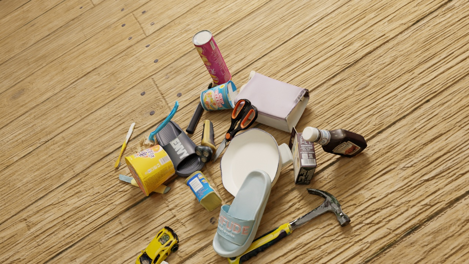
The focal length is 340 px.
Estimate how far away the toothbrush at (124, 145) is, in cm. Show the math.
Opposite edges: (133, 122), (116, 168)
Actual size parallel to the image plane ≈ 17.6 cm
Size in pixels = √((133 - 116)² + (168 - 122)²) = 49 px
Distance = focal length · actual size / size in pixels = 340 · 17.6 / 49 = 122.1 cm
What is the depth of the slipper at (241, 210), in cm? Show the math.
Opposite edges: (256, 170), (225, 257)
Actual size parallel to the image plane ≈ 23.8 cm
Size in pixels = √((256 - 225)² + (257 - 170)²) = 92 px
Distance = focal length · actual size / size in pixels = 340 · 23.8 / 92 = 88.0 cm
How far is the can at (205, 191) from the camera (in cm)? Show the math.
Opposite edges: (191, 174), (216, 208)
Actual size parallel to the image plane ≈ 12.0 cm
Size in pixels = √((216 - 191)² + (208 - 174)²) = 42 px
Distance = focal length · actual size / size in pixels = 340 · 12.0 / 42 = 97.1 cm
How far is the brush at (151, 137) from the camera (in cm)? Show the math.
Opposite edges: (178, 105), (136, 151)
Actual size parallel to the image plane ≈ 20.7 cm
Size in pixels = √((178 - 136)² + (151 - 105)²) = 62 px
Distance = focal length · actual size / size in pixels = 340 · 20.7 / 62 = 113.5 cm
